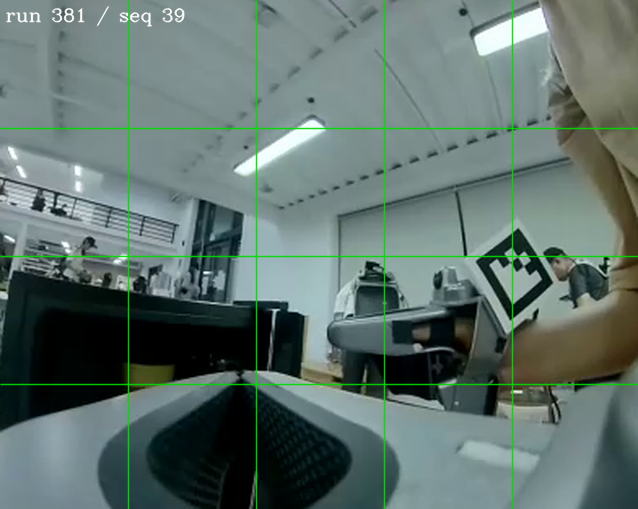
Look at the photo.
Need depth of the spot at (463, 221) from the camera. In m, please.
About 3.28 metres.
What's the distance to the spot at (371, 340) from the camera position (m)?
About 0.20 metres.
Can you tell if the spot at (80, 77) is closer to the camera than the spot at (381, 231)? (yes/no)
Yes.
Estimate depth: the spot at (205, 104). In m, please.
About 2.25 metres.
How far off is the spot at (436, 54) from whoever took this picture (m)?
About 1.82 metres.
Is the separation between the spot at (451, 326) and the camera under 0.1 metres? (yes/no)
No.
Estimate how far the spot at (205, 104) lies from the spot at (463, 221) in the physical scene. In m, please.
About 3.53 metres.
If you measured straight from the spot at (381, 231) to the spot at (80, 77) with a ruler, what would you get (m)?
About 4.47 metres.
